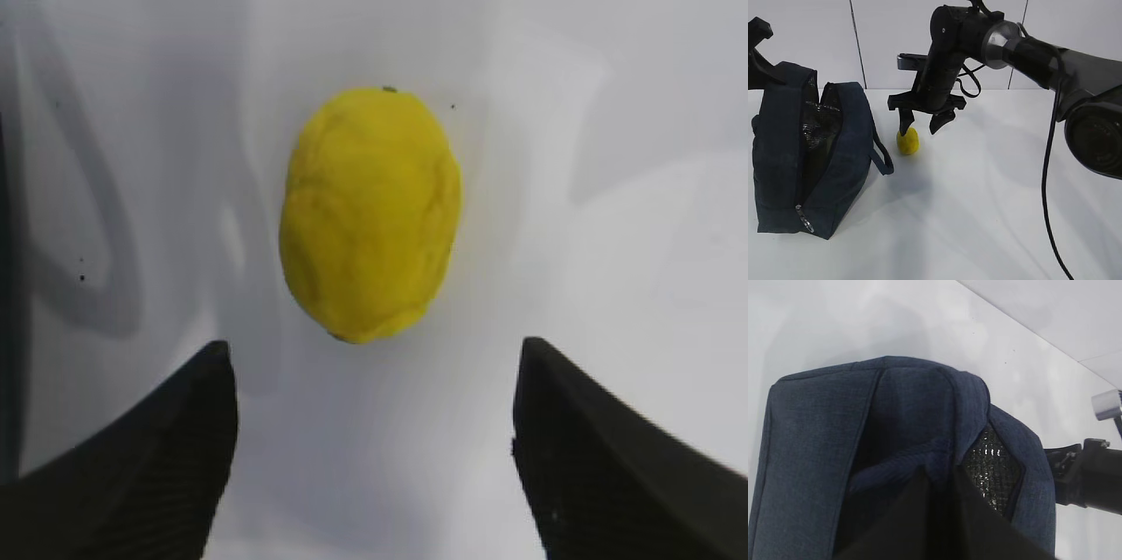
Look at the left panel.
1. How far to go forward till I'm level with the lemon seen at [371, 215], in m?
Around 0.032 meters forward.
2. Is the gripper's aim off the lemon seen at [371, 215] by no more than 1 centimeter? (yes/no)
no
